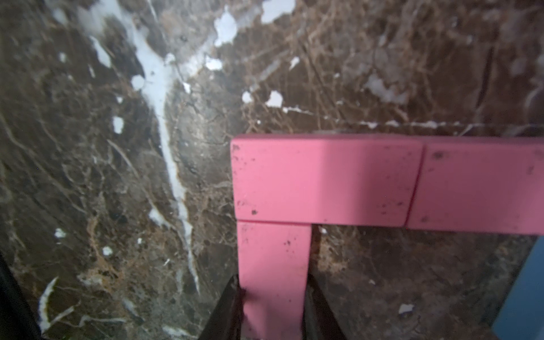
Q: Quick sanity check: is the end pink block @ [480, 186] closer than 180 millimeters to the end effector tips?
A: yes
